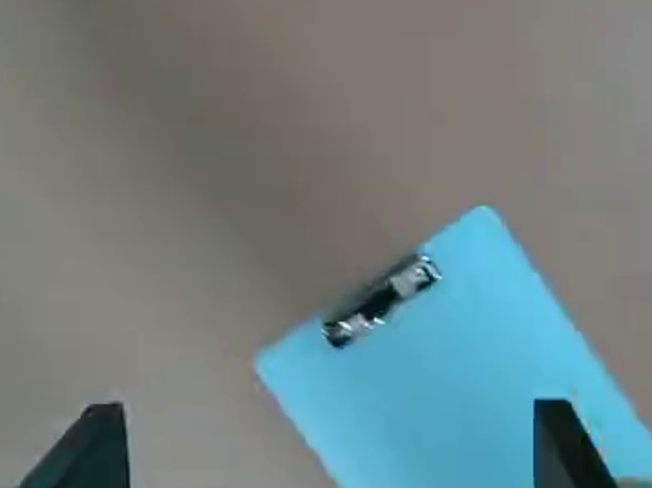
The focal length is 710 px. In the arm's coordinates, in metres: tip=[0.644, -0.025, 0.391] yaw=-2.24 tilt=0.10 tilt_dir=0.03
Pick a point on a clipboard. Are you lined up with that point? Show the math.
Clipboard: at (411, 388)
Spot straight below the gripper: (397, 209)
Gap right in the image ≈ 0.011 m
Gap up in the image ≈ -0.139 m
Image right, in the arm's axes = (cos(yaw), sin(yaw)) = (cos(-2.24), sin(-2.24)) = (-0.620, -0.784)
Image up, in the arm's axes = (-sin(yaw), cos(yaw)) = (0.784, -0.620)
Move = gap right × image right + gap up × image up = 0.011 × (-0.620, -0.784) + (-0.139) × (0.784, -0.620) = (-0.116, 0.078) m
Target = tip + move = (0.644, -0.025) + (-0.116, 0.078) = (0.528, 0.053) m
Length of the move = √((-0.116)² + 0.078²) = 0.140 m
Lined up (within 0.02 m)? 0.140 ≥ 0.02, so no
